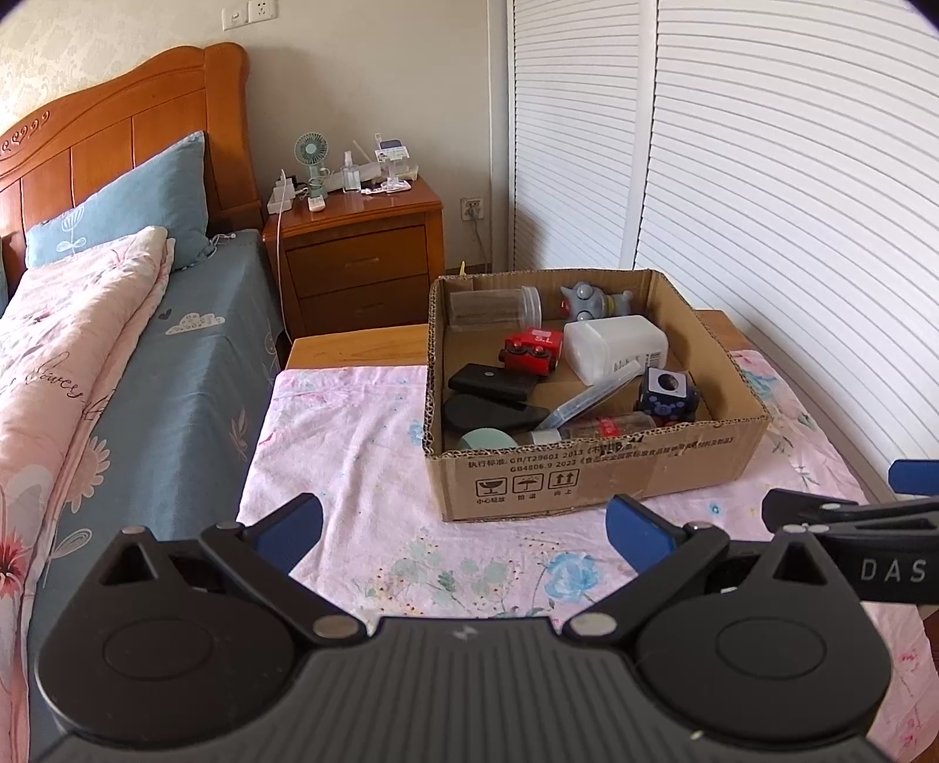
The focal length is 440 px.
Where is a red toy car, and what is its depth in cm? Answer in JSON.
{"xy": [533, 351], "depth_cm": 39.2}
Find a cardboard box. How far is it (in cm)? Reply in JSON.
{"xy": [556, 478], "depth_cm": 27.9}
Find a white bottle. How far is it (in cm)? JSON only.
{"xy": [350, 173], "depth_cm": 112.7}
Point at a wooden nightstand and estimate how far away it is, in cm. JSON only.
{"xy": [360, 263], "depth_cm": 111.0}
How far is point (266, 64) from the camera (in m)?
0.944
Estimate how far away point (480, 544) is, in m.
0.295
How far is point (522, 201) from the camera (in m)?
1.373
